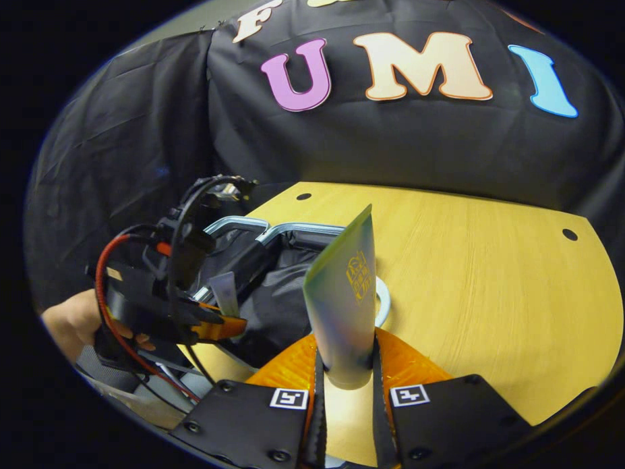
From the lens, the spot at pixel (x=451, y=175) is about 21.6 inches away.
The spot at pixel (x=276, y=282) appears at a camera distance of 17.8 inches.
Measured point to point, the spot at pixel (x=485, y=334) and the spot at pixel (x=451, y=175) are 21.3 inches apart.
